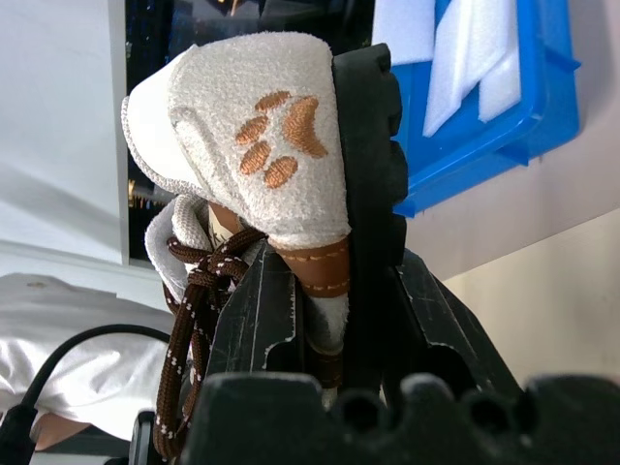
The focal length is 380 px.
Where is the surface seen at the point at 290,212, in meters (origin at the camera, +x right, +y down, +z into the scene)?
(-0.003, -0.003, 0.062)

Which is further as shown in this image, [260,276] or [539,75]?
[539,75]

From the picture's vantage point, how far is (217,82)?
6.7 cm

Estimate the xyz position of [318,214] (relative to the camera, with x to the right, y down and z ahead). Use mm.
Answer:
(2, -3, 63)

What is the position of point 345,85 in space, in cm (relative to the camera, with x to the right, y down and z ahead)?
(0.7, -2.6, 6.8)

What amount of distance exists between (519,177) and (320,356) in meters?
0.289

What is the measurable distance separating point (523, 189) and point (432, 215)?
0.114 m

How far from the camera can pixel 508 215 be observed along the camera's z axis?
0.314 meters

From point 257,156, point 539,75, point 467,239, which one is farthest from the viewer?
point 467,239

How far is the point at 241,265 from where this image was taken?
9.8cm

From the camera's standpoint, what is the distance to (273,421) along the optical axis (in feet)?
0.172

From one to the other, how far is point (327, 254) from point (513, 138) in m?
0.225

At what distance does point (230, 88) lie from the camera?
6.6cm

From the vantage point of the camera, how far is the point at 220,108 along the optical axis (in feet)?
0.215

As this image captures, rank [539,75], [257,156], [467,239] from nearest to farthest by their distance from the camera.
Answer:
[257,156]
[539,75]
[467,239]

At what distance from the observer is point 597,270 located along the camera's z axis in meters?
0.241

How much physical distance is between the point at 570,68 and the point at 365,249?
0.268 metres

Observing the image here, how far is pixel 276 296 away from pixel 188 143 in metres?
0.031

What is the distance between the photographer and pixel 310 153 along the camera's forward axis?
0.064 m

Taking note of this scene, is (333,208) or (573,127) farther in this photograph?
(573,127)

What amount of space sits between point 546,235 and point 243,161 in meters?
0.285

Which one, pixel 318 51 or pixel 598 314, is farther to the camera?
pixel 598 314

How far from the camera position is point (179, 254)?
0.111 meters
